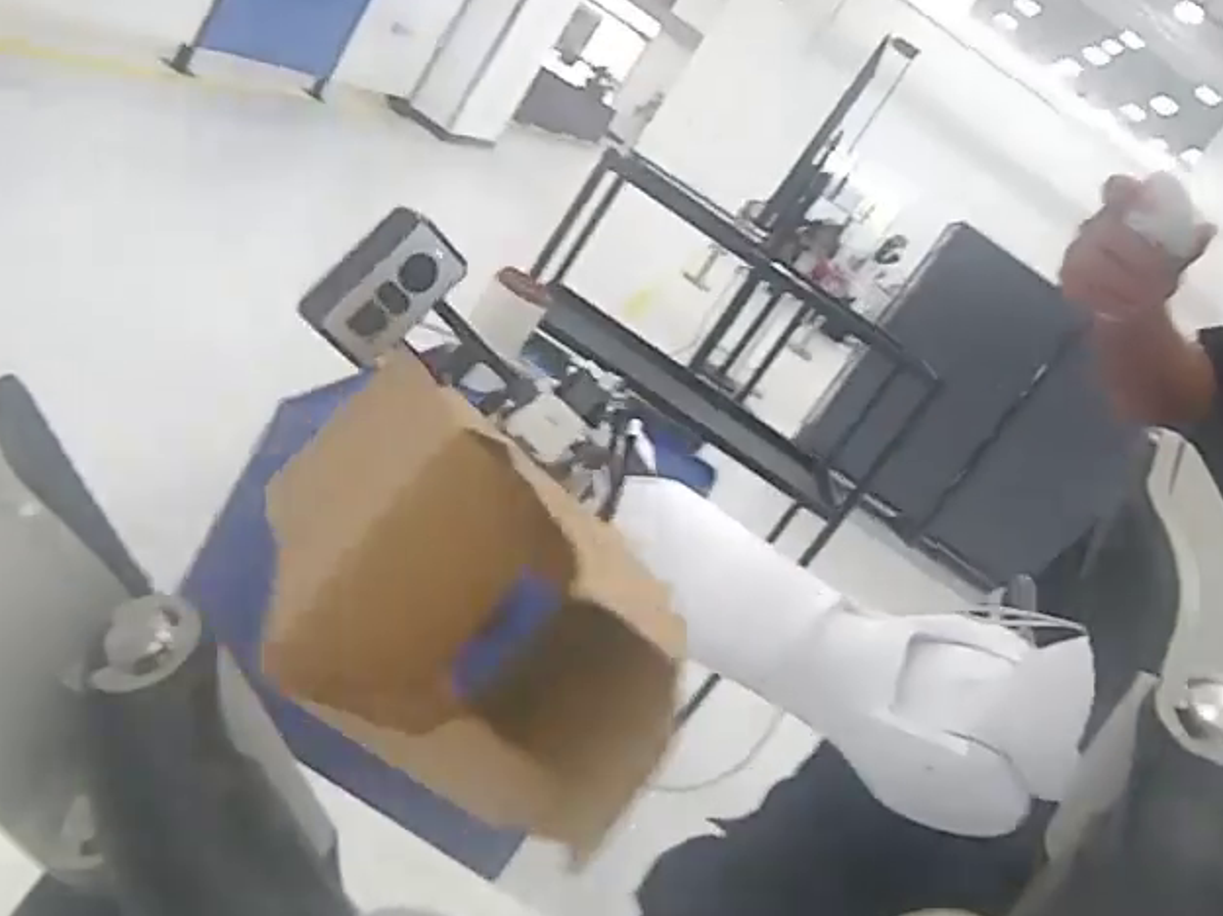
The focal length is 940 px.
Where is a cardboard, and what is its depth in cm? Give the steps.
Pixel: (452, 609)
Endpoints: (366, 747), (568, 495)
Span in pixels = sqrt((568 - 366)^2 + (747 - 495)^2) = 323 px
Physical span: about 7.9 cm
Distance from the camera = focal length * physical span / span in pixels = 940 * 7.9 / 323 = 23.0 cm
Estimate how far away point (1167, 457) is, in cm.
11.9
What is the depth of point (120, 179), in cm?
314.1
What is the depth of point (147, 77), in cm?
423.4
